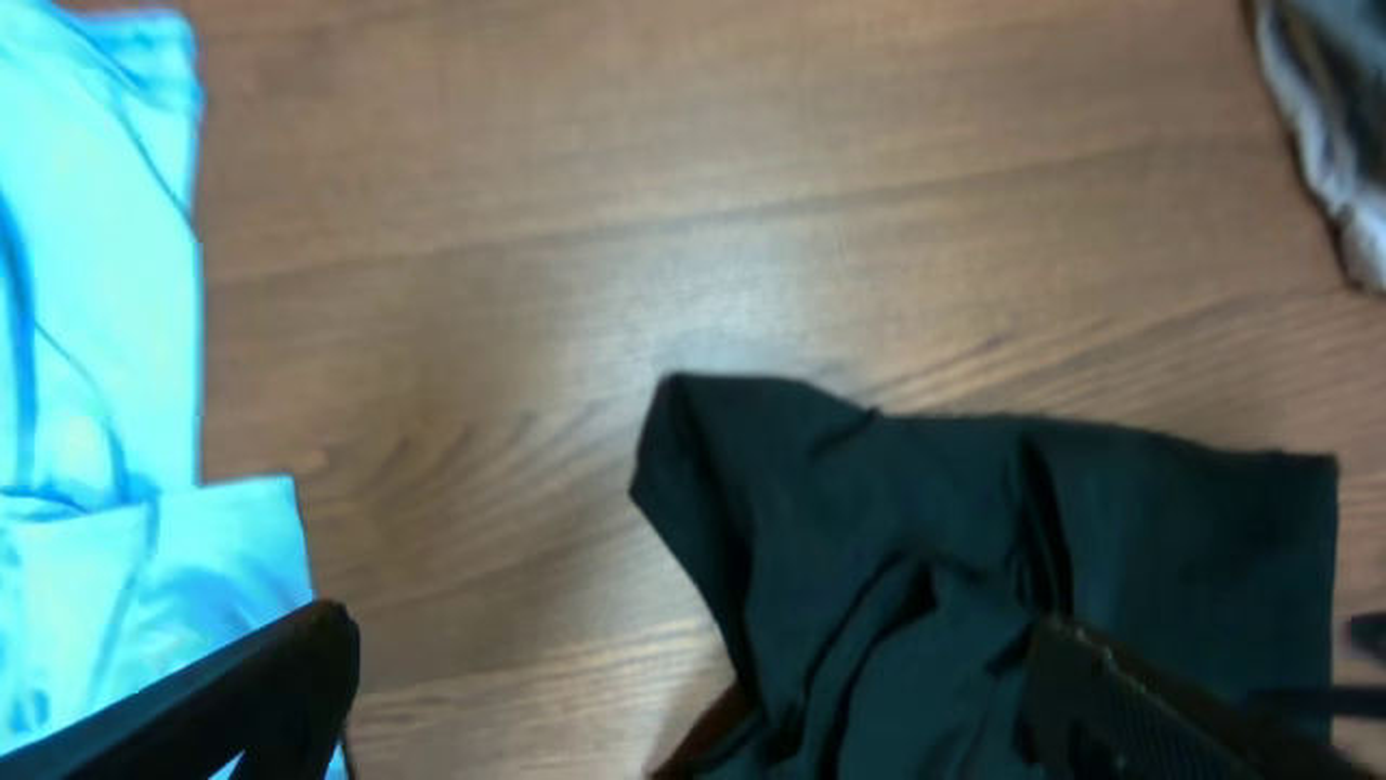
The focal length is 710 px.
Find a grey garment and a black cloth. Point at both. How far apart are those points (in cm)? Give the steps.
Grey garment: at (1322, 35), depth ≈ 40.1 cm
Black cloth: at (882, 538), depth ≈ 37.4 cm
Gap across the image ≈ 38.4 cm
Depth gap = 40.1 - 37.4 = 2.7 cm
Distance = √(gap across the image² + depth gap²) = √(38.4² + 2.7²) = 38.5 cm
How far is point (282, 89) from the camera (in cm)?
34.2
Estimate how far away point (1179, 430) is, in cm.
41.5
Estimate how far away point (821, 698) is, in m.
0.35
